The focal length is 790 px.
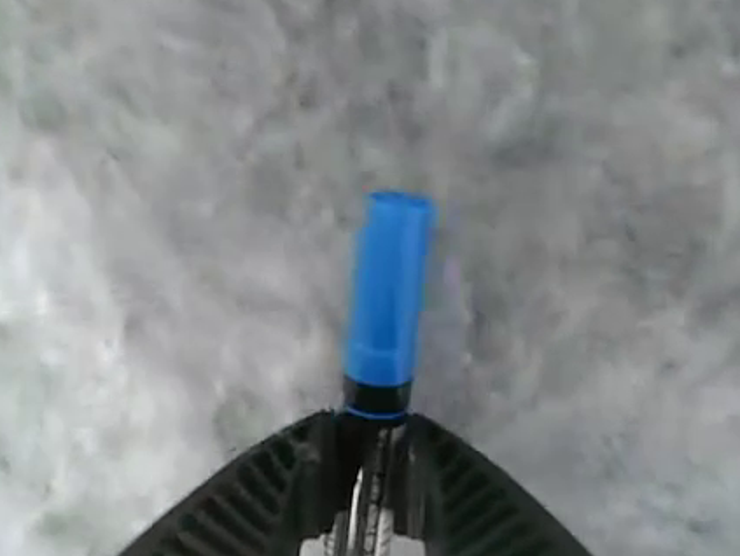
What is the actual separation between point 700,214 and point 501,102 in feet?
0.112

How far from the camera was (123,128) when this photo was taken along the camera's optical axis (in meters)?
0.125

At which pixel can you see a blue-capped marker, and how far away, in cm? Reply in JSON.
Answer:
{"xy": [389, 303], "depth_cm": 11.5}

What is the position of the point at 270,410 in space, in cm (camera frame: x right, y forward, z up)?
(-1.7, 13.7, -2.3)

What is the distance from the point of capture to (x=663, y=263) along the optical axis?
0.388ft

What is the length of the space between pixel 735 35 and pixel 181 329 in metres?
0.096

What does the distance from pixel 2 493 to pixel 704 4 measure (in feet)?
0.475

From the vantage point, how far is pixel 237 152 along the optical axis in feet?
0.404

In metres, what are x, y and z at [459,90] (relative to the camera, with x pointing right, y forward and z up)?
(0.013, 0.115, 0.027)

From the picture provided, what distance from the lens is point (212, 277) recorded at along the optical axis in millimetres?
131

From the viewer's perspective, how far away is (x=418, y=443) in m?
0.119

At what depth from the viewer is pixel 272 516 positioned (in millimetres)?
104

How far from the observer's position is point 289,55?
0.117m

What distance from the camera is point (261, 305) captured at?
131mm

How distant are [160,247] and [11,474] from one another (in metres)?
0.056
